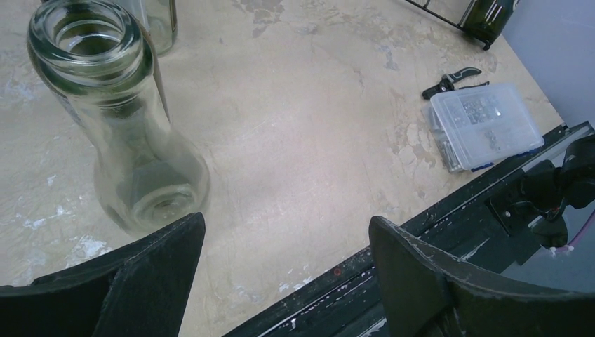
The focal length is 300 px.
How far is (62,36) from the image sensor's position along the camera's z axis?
0.294ft

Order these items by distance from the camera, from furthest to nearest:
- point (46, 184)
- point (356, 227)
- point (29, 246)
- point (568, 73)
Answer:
point (568, 73) > point (356, 227) > point (46, 184) > point (29, 246)

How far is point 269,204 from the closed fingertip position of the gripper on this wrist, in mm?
255

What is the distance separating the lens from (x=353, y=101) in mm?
497

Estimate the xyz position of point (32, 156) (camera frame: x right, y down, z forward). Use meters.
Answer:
(-0.301, -0.015, 0.335)

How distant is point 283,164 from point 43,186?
0.907ft

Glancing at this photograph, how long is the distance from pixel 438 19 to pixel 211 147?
1.826ft

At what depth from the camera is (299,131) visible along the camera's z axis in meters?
0.449

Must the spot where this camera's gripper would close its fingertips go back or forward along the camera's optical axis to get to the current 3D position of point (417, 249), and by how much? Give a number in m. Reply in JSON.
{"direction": "back", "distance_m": 0.052}

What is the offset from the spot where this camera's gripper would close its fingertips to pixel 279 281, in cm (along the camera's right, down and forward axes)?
(-1.9, 11.3, 22.3)

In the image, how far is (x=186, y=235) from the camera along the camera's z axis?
12.5 centimetres

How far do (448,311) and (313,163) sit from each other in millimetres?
371

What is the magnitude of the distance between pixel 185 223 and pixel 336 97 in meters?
0.405

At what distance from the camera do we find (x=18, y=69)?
36.1 cm

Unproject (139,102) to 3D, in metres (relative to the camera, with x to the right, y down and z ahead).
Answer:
(-0.060, -0.025, 0.112)

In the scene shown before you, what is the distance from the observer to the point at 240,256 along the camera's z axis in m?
0.367

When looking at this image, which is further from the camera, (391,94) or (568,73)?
(568,73)

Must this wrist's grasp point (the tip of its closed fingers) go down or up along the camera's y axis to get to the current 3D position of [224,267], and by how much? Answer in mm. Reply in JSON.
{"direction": "down", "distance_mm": 91}

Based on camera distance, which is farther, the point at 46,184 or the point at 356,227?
the point at 356,227

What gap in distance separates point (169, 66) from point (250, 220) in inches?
9.60

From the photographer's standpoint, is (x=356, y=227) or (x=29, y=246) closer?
(x=29, y=246)

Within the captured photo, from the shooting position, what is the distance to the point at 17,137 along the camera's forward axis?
0.337 metres

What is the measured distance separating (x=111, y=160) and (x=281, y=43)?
406mm

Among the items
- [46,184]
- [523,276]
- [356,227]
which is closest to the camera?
[46,184]

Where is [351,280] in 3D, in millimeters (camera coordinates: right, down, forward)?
(66, 145, 397)

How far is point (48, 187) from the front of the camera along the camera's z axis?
0.330 metres

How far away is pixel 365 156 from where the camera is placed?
0.470 m
